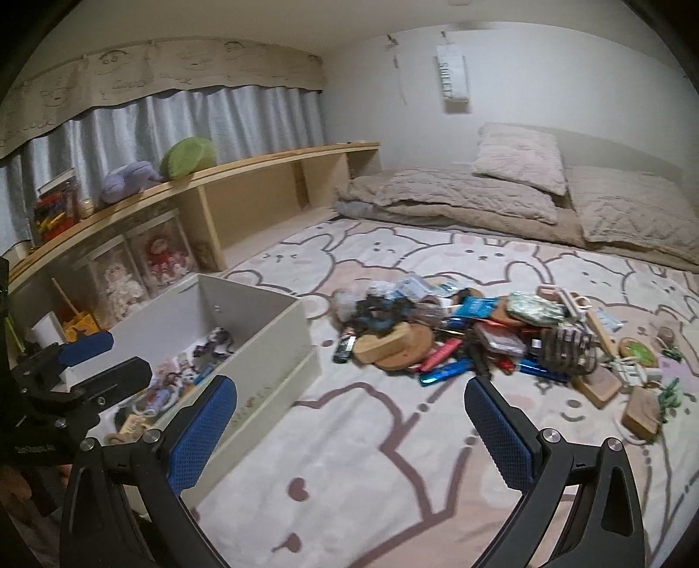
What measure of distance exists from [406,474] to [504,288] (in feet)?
1.430

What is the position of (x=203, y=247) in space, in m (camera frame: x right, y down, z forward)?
(-0.413, -0.149, 0.661)

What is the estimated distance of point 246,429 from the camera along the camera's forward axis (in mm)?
249

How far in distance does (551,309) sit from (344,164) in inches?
39.39

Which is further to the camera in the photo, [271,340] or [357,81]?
[357,81]

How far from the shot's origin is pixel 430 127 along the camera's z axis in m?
1.079

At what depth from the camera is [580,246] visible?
24.81 inches

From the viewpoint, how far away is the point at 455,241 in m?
0.756

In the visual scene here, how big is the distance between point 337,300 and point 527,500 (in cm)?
42.9

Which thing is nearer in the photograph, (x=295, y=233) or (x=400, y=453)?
(x=400, y=453)

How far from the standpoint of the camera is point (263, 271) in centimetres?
68.5

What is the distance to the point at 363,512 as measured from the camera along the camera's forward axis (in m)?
0.197

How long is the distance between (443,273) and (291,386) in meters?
0.445

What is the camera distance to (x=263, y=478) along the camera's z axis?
23.1cm

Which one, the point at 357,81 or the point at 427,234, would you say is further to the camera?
the point at 357,81

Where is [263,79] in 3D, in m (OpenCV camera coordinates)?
(-0.403, -1.011, 0.876)

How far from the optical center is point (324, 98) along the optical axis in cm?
123.6
